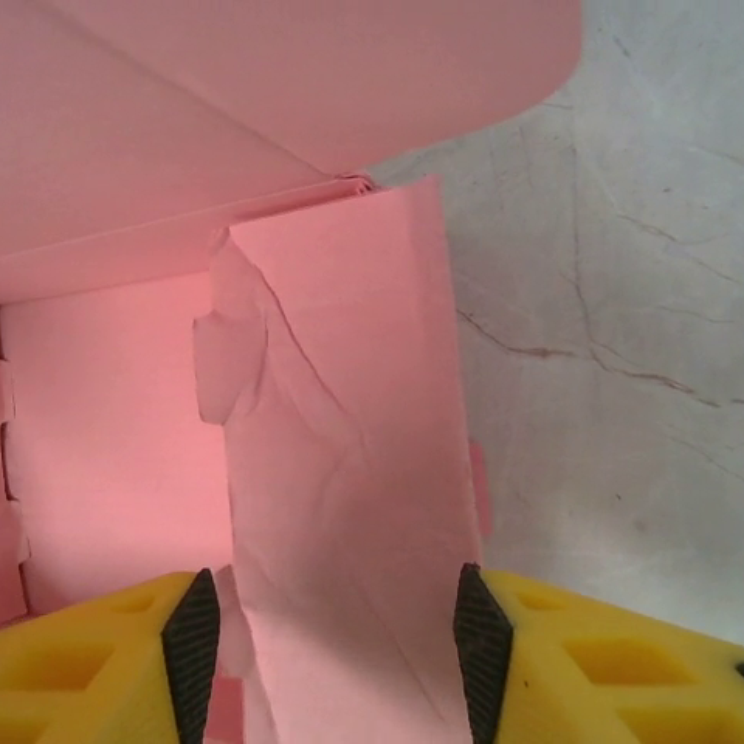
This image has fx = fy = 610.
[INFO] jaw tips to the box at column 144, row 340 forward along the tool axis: 9 cm
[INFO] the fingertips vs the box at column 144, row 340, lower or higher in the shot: lower
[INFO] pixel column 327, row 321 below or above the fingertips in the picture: above
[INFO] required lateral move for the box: left
